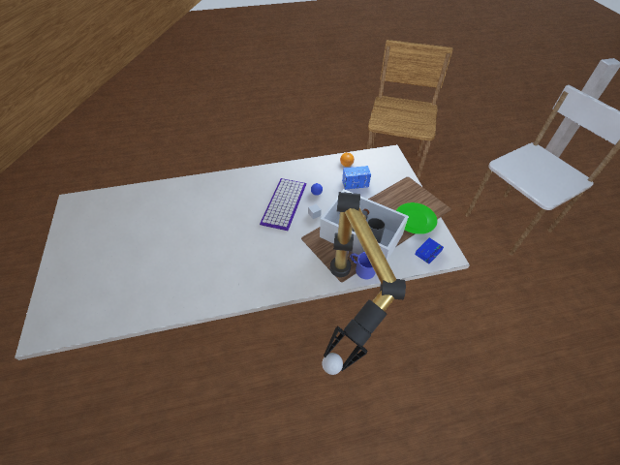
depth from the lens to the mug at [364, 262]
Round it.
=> ~1.5 m.
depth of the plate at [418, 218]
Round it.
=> ~1.6 m.
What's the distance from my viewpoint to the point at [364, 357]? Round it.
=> ~1.9 m.
